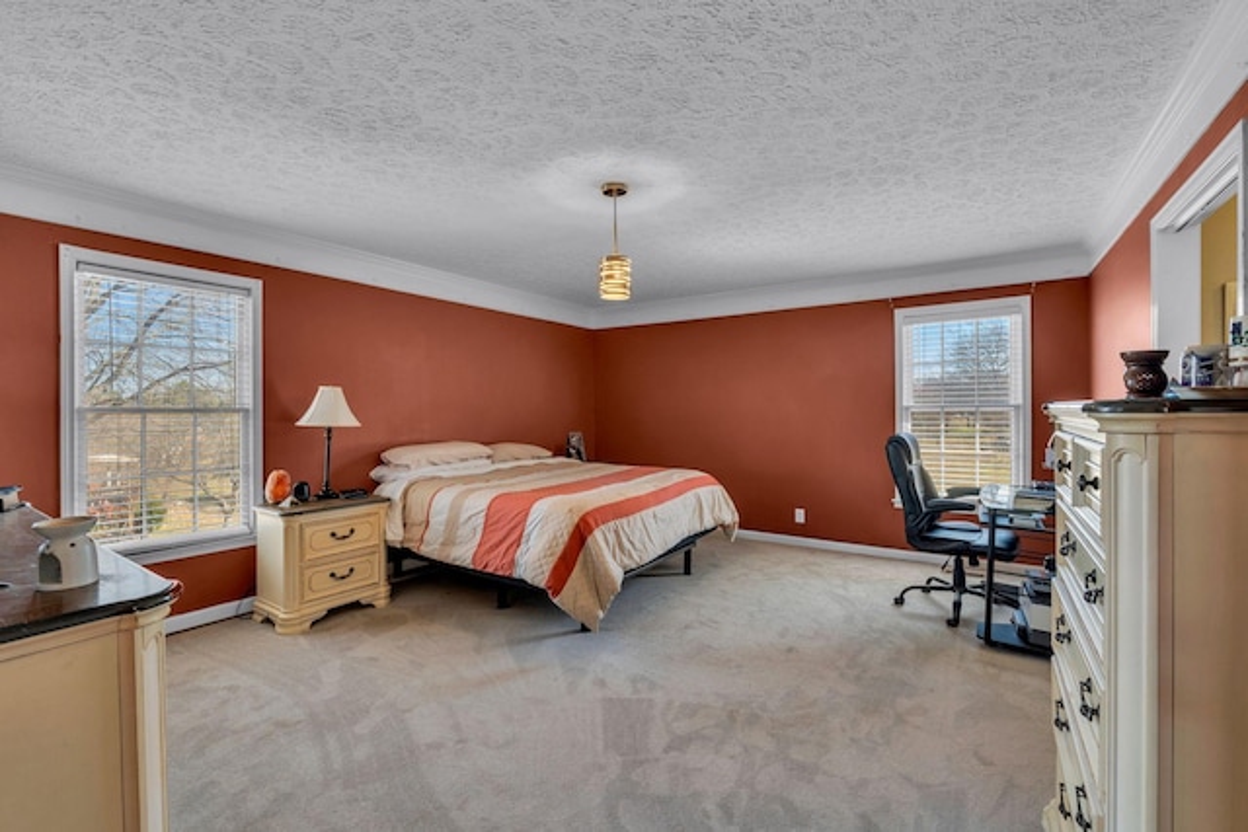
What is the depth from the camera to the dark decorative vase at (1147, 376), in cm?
115.8
